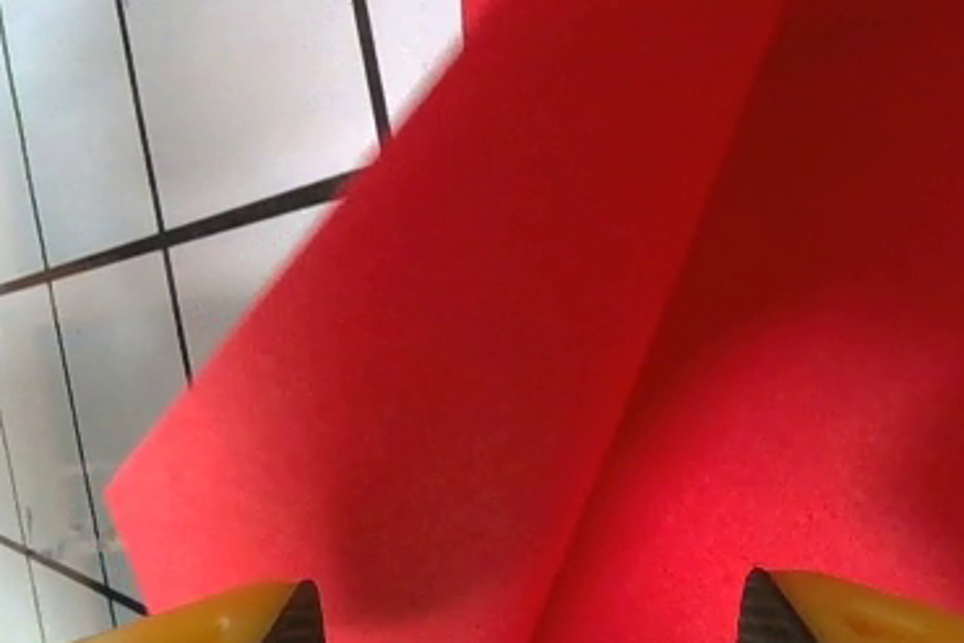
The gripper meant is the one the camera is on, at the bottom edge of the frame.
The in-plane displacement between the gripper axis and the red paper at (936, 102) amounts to 36 millimetres to the right and 43 millimetres up.
